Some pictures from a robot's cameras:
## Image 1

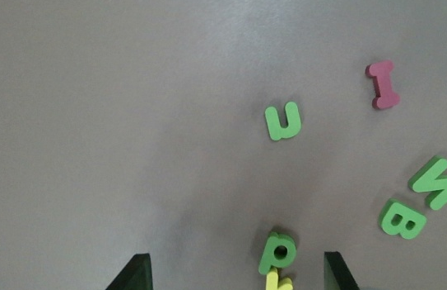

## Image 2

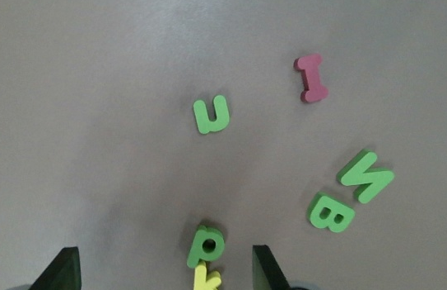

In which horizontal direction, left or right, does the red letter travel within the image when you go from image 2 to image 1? right
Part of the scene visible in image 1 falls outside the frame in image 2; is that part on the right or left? left
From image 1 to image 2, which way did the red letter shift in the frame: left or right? left
